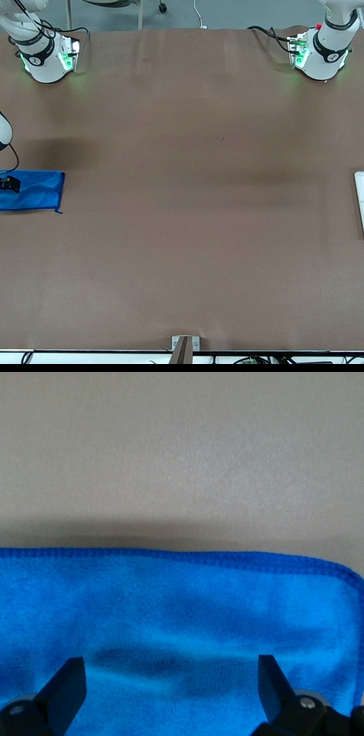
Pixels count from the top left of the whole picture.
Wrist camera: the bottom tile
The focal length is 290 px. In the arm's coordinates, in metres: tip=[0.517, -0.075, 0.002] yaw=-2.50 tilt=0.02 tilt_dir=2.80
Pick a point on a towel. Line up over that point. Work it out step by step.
Towel: pixel (174, 608)
Going straight down, the gripper lands at: (172, 661)
Error right in the image ~ 0.003 m
Error up in the image ~ 0.033 m
Image right, in the arm's axes = (cos(yaw), sin(yaw)) = (cos(-2.50), sin(-2.50)) = (-0.801, -0.598)
Image up, in the arm's axes = (-sin(yaw), cos(yaw)) = (0.598, -0.801)
Move = error right * image right + error up * image up = 0.003 * (-0.801, -0.598) + 0.033 * (0.598, -0.801) = (0.017, -0.028) m
New position = tip + move = (0.517, -0.075) + (0.017, -0.028) = (0.534, -0.103) m
Length of the move = sqrt(0.017**2 + (-0.028)**2) = 0.033 m
Lined up to begin with (within 0.02 m)? 0.033 >= 0.02, so no
